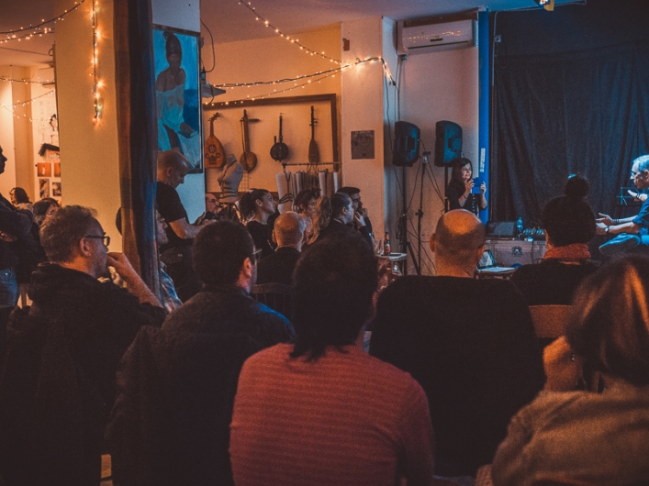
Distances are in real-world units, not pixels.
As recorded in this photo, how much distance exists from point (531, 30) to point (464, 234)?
641cm

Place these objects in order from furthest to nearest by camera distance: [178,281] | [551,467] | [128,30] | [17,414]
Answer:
[178,281]
[128,30]
[17,414]
[551,467]

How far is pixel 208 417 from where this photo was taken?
178 cm

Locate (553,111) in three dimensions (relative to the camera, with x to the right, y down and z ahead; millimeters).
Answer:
(2618, -1509, 7700)

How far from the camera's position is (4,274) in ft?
12.5

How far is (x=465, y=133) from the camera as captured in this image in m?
7.94

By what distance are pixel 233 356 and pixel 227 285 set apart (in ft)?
0.83

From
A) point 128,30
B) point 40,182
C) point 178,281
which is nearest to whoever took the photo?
point 128,30

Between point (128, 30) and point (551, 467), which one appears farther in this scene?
point (128, 30)

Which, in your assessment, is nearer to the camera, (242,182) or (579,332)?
(579,332)

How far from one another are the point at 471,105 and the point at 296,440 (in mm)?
7034

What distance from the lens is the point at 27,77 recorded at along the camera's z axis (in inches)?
430

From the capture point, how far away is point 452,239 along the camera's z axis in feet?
6.93

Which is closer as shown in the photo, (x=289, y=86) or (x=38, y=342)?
(x=38, y=342)

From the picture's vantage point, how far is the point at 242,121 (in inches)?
364

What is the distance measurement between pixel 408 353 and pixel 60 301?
45.0 inches

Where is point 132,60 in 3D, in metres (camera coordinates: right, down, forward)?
(-0.94, -0.90, 3.26)

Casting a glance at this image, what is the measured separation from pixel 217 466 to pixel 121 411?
0.31 metres

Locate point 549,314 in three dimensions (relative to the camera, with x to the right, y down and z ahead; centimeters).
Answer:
(79, 25, 235)

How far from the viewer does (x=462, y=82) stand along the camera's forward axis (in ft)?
25.9

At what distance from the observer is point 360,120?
26.6 ft

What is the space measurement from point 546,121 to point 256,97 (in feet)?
12.5

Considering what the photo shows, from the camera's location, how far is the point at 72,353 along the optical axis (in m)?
2.12
